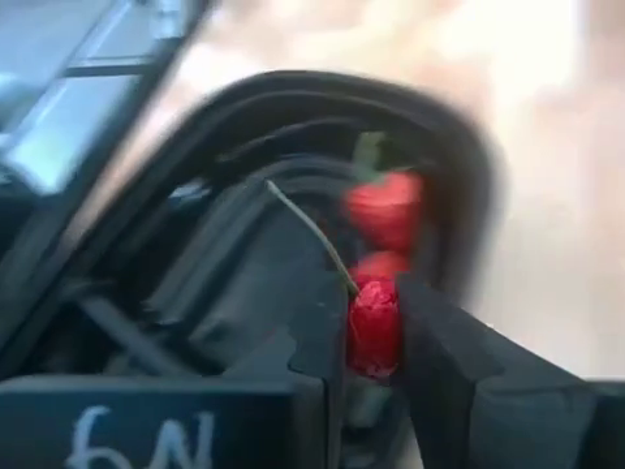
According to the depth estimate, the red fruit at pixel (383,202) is 7 inches from the camera.
